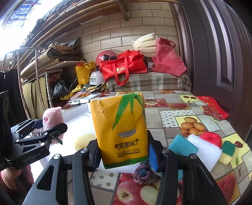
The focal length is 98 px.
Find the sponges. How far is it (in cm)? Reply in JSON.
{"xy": [203, 148], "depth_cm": 12.7}
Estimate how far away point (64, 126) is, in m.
0.152
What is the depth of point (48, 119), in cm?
13.4
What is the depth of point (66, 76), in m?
1.041
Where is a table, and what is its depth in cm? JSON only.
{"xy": [173, 117], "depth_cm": 33.5}
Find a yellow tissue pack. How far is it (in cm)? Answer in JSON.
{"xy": [121, 129], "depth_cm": 8.9}
